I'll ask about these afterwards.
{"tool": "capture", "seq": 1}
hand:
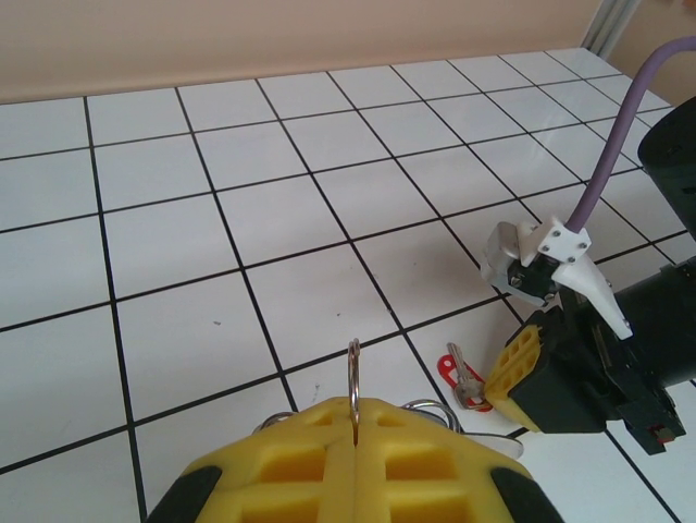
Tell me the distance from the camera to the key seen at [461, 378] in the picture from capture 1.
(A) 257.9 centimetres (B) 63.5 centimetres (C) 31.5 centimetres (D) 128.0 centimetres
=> (C)
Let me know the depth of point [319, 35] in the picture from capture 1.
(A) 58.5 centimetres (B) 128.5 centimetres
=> (A)
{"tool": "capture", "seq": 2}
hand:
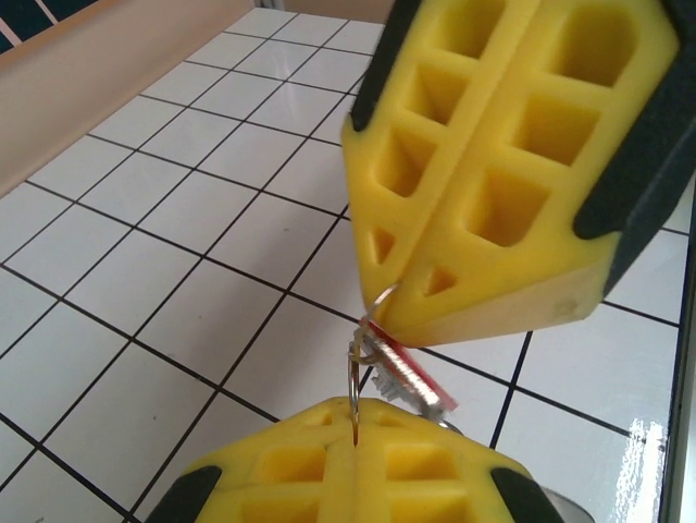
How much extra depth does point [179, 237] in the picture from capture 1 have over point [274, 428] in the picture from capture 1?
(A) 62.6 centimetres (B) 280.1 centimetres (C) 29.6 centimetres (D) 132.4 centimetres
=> (C)
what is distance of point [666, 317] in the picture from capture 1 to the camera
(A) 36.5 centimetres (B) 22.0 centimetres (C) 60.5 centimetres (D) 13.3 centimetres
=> (B)
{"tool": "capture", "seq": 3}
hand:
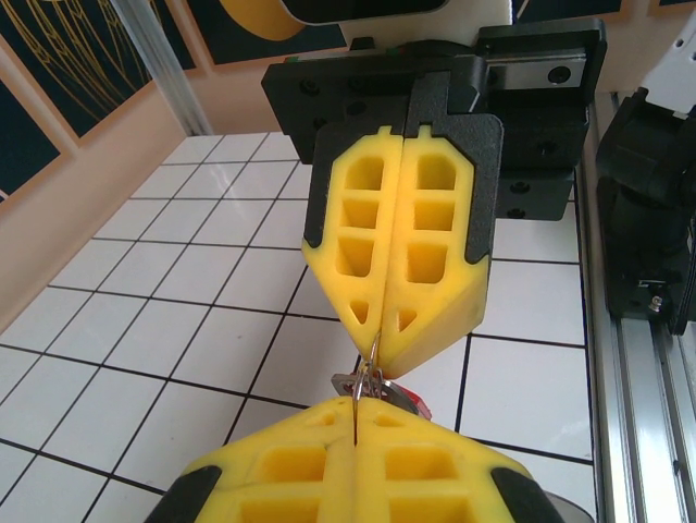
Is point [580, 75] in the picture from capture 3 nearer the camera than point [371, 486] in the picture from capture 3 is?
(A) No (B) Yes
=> (A)
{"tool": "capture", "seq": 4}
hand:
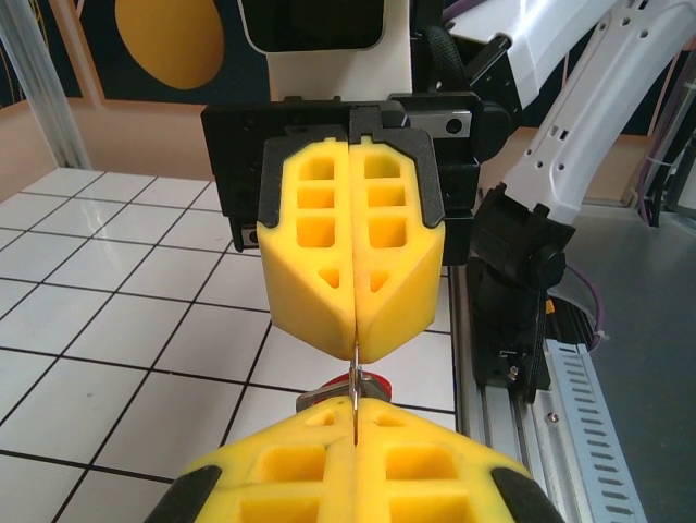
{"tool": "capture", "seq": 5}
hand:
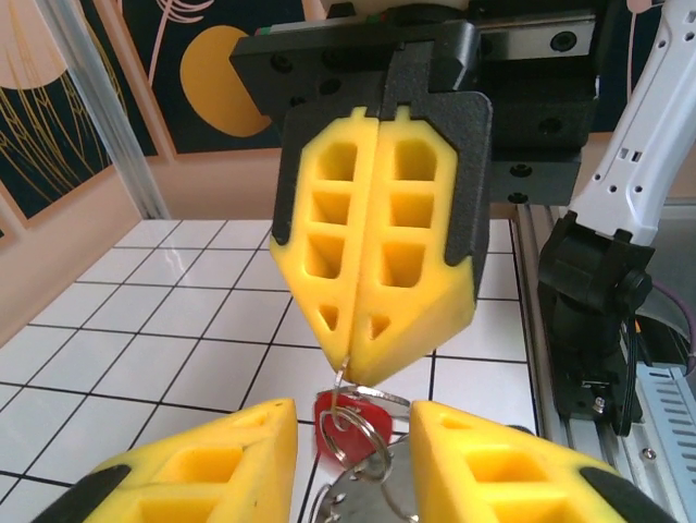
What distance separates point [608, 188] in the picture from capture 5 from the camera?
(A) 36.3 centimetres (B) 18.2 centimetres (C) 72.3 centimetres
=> (A)
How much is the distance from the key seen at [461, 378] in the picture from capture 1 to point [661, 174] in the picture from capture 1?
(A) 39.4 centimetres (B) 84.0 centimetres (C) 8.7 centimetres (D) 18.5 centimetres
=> (D)
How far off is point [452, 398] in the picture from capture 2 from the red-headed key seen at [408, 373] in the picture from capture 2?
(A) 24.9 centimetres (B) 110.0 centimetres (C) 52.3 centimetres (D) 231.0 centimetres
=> (A)
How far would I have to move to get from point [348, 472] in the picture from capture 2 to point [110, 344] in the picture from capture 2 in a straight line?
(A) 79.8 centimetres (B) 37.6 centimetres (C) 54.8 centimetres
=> (B)
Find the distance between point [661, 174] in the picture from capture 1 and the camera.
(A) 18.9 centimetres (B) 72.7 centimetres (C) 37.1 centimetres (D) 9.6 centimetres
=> (A)
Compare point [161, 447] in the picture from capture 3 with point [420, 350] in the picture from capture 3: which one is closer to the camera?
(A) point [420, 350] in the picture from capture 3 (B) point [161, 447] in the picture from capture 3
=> (A)
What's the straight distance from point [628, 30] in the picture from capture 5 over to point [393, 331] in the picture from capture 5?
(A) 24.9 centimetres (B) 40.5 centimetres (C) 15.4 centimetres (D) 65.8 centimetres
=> (D)
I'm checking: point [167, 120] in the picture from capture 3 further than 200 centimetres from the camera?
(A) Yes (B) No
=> (B)
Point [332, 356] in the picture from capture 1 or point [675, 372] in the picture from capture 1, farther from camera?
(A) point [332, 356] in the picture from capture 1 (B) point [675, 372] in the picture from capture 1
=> (A)
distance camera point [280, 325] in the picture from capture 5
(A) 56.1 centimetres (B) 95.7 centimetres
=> (A)
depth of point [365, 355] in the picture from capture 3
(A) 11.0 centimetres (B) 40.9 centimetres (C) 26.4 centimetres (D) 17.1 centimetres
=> (A)
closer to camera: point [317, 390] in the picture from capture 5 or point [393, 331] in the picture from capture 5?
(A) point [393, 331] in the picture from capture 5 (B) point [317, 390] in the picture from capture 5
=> (A)
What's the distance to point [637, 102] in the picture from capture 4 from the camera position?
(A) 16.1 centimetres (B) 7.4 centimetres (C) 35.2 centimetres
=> (C)
